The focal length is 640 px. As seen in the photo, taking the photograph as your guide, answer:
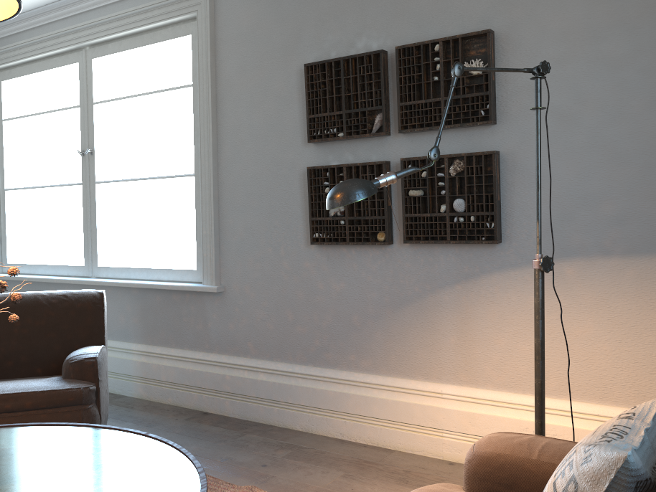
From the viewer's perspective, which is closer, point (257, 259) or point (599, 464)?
point (599, 464)

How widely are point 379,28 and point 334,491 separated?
220 centimetres

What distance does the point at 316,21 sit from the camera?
340 cm

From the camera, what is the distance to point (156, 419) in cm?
374

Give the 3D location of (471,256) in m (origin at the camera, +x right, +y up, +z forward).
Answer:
(0.67, -0.05, 2.97)

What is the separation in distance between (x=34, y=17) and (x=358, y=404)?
146 inches

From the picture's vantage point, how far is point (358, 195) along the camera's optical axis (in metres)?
1.75

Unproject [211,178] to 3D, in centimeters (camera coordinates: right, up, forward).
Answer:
(-70, 40, 379)

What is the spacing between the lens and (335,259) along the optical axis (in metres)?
3.38

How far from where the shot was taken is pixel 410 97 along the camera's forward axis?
3.08 metres

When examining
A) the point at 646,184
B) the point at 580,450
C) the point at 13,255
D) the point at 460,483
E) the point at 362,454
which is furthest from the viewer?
the point at 13,255

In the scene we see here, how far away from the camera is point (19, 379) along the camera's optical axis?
315 cm

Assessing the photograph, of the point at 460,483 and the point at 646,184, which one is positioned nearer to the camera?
the point at 646,184

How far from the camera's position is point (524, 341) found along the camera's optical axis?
112 inches

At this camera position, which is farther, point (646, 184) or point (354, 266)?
point (354, 266)

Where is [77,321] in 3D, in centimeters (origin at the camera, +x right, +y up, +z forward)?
(-133, -40, 338)

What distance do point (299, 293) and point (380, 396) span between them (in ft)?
2.35

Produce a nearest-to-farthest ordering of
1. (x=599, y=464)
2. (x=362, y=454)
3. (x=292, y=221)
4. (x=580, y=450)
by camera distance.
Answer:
(x=599, y=464), (x=580, y=450), (x=362, y=454), (x=292, y=221)

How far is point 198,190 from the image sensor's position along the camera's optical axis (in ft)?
13.0

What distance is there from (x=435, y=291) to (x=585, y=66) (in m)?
1.19

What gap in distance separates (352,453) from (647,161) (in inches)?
74.3

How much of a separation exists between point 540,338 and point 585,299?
2.61ft

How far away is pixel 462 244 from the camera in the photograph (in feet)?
9.83
